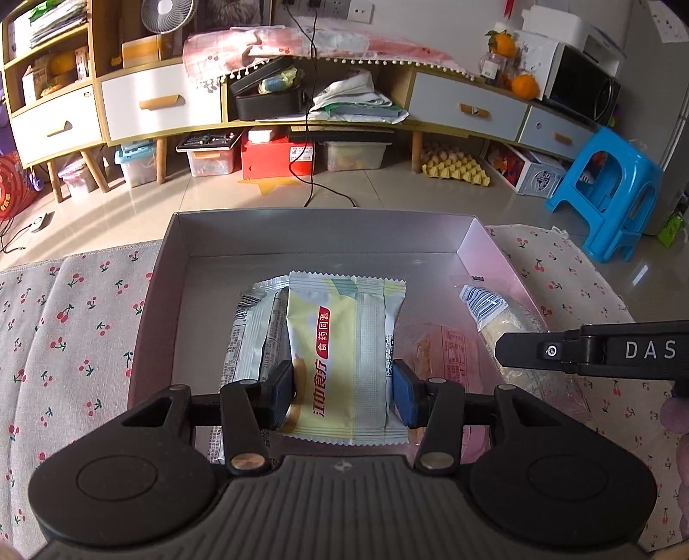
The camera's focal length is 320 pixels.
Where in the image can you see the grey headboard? not in view
What's the distance to the blue plastic stool from the camera position? about 101.3 centimetres
Give the depth of the surface at (165, 318) relative to the camera. about 17.3 centimetres
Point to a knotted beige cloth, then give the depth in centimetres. knotted beige cloth not visible
Is the tiled floor at (366, 190) further back in the scene than the surface at (265, 390)? yes
For this photo, is the grey cardboard box at (207, 246) or the surface at (340, 166) closer to the camera? the grey cardboard box at (207, 246)
